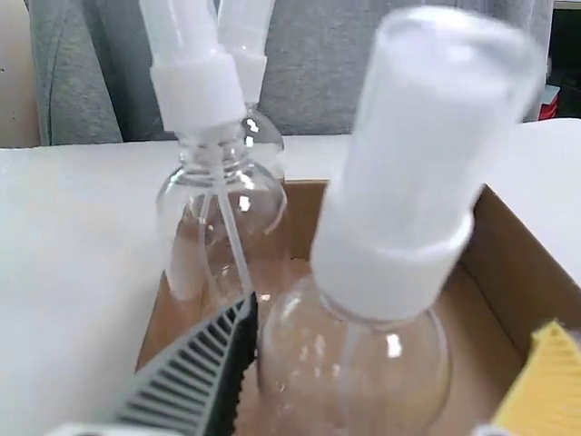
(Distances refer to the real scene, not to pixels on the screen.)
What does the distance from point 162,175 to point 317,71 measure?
17.9 centimetres

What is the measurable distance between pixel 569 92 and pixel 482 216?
1956 millimetres

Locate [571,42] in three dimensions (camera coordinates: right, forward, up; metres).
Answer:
(1.200, 1.743, 0.758)

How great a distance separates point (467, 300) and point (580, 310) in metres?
0.069

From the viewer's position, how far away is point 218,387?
88 mm

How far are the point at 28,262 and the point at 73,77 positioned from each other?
0.739 ft

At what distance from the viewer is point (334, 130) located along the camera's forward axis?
422 millimetres

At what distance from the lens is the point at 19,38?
1.158 meters

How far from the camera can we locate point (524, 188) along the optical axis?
33.2 centimetres

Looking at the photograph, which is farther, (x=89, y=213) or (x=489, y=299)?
(x=89, y=213)

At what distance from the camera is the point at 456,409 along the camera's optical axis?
6.83 inches

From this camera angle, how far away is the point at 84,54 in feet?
1.264

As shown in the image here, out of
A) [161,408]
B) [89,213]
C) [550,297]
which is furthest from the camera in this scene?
[89,213]

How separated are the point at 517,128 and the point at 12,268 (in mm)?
460

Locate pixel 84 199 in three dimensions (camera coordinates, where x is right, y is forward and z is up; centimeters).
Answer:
(-15.0, 29.9, 1.5)

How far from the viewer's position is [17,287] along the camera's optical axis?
22.5 cm

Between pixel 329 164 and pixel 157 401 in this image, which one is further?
pixel 329 164

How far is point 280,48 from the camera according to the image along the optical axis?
0.388m

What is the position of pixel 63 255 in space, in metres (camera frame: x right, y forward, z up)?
(-0.137, 0.249, -0.022)

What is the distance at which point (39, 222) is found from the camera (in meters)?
0.275

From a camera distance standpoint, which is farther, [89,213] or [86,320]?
[89,213]

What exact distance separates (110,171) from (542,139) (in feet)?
1.336

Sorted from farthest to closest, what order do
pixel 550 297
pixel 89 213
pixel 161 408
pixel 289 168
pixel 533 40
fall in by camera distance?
pixel 533 40
pixel 289 168
pixel 89 213
pixel 550 297
pixel 161 408
